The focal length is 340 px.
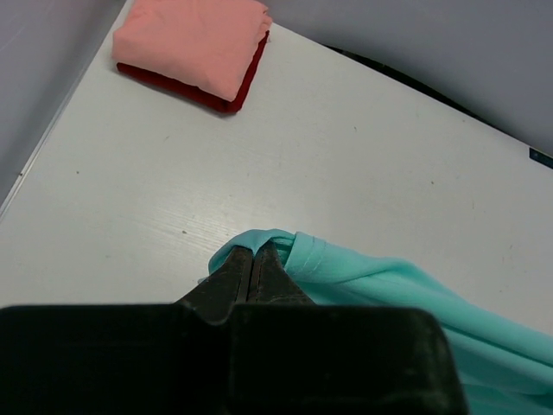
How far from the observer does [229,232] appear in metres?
0.58

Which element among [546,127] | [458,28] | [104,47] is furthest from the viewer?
[546,127]

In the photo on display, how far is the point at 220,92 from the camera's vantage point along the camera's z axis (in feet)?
1.88

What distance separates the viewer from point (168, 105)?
0.60 m

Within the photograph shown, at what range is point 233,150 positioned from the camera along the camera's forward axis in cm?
61.8

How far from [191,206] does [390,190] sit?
399mm

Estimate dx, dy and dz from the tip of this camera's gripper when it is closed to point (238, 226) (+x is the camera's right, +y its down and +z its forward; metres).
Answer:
(-0.048, 0.010, 0.435)

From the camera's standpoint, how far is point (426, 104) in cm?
78.4

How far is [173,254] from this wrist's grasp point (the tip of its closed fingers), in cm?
42.4

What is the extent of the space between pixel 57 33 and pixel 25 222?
0.30 metres

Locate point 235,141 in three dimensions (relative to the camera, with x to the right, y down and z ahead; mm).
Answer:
(-63, -127, 624)

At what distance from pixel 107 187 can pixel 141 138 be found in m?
0.10

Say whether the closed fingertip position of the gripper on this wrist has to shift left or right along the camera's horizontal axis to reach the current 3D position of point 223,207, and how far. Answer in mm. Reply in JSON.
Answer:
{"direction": "left", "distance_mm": 75}

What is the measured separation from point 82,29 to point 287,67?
1.250ft

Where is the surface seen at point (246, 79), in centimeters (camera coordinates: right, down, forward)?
(-4.5, -25.2, 64.8)

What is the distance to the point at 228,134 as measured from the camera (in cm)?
62.3

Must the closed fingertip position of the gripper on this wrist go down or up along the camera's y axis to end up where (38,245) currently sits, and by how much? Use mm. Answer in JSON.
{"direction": "down", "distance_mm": 35}

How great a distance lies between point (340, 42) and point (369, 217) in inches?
15.94

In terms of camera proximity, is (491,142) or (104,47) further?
(491,142)

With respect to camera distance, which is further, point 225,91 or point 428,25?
point 428,25

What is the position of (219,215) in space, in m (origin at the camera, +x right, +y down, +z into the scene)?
(-0.085, 0.009, 0.580)

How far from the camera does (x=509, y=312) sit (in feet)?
2.29

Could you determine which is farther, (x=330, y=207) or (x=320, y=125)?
(x=320, y=125)

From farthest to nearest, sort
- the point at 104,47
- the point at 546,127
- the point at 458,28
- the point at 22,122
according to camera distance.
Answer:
1. the point at 546,127
2. the point at 458,28
3. the point at 104,47
4. the point at 22,122

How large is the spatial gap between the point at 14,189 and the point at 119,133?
0.18m

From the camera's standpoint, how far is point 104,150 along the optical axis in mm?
554

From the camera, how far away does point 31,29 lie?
0.47m
